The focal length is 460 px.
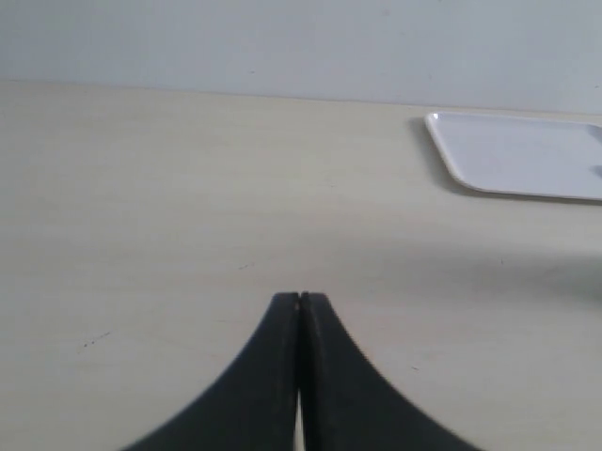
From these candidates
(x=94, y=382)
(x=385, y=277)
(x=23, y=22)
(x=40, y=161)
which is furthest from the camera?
(x=23, y=22)

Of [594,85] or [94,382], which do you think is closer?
[94,382]

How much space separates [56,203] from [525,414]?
1.357 ft

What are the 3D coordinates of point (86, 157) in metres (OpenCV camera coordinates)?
(-0.228, -0.050, 0.499)

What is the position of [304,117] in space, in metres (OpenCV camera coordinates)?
(0.007, -0.117, 0.622)

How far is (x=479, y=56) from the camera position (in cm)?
65.3

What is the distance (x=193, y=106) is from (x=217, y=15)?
0.399 ft

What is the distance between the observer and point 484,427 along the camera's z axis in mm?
285

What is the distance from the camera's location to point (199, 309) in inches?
13.49

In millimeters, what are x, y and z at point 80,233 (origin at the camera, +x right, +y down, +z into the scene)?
(-188, 25, 401)

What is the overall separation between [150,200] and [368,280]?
0.220m

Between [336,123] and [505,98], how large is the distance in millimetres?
275

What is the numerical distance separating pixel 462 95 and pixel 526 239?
31.8 centimetres

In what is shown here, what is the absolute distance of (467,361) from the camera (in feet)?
1.059

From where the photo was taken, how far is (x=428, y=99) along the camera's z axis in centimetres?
69.0

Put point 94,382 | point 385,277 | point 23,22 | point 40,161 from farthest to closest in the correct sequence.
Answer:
point 23,22
point 40,161
point 385,277
point 94,382

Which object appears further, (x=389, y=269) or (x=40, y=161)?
(x=40, y=161)

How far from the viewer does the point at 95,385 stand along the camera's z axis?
0.289 metres

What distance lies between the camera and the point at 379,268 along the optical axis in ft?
1.286

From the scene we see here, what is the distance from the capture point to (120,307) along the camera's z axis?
13.36 inches

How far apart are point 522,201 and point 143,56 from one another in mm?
512

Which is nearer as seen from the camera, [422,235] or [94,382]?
[94,382]

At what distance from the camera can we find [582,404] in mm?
302
